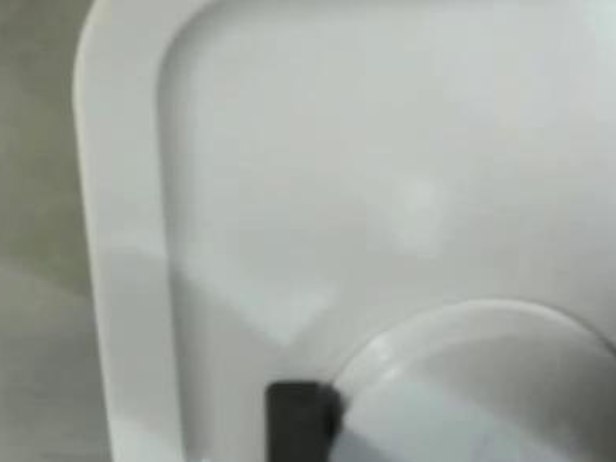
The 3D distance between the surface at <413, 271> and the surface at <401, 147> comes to 2 centimetres.
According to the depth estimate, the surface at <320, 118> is 18 centimetres from the camera.
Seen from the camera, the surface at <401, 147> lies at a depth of 18 centimetres.
